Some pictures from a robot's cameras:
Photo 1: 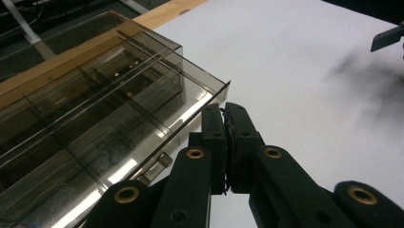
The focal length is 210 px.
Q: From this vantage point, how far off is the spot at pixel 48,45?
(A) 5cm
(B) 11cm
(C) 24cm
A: C
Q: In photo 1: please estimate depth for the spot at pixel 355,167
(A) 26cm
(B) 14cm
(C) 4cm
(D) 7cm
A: A
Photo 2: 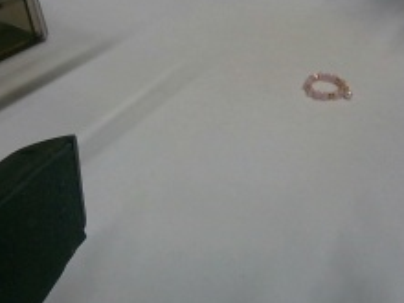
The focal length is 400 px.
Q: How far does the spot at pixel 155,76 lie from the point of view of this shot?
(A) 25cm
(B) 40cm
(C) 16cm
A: A
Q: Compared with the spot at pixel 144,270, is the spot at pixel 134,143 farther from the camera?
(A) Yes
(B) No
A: A
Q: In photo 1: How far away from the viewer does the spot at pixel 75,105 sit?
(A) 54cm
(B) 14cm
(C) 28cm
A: C
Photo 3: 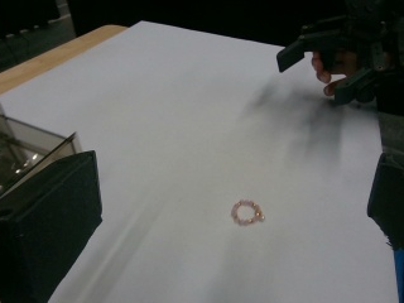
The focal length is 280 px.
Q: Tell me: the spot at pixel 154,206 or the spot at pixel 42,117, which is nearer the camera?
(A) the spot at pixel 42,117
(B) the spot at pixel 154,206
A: B
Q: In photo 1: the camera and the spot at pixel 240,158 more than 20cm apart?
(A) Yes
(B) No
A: B
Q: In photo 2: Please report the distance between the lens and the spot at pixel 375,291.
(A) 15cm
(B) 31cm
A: A
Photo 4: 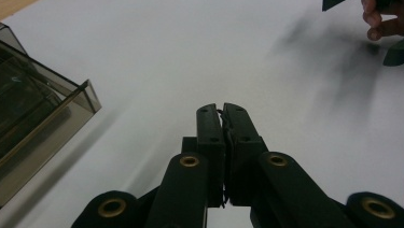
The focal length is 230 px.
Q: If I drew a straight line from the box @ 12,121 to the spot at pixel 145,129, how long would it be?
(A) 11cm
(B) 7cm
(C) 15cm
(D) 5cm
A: A
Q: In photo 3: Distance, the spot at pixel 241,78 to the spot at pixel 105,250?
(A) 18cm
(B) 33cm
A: B
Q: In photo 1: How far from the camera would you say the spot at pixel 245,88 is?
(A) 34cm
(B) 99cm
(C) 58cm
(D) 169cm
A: A
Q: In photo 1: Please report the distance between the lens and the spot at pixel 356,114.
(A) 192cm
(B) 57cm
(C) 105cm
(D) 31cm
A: D
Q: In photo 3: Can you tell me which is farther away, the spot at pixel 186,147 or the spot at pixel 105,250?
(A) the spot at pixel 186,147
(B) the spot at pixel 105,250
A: A
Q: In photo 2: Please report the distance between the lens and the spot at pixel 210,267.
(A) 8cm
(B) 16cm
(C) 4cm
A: B
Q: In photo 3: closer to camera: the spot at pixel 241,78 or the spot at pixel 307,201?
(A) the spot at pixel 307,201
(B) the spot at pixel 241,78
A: A
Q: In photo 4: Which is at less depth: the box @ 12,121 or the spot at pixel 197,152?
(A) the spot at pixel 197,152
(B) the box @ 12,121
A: A
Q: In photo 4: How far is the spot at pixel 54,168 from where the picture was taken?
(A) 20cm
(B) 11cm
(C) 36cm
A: A
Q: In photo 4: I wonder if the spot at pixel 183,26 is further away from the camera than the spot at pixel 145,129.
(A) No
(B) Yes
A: B
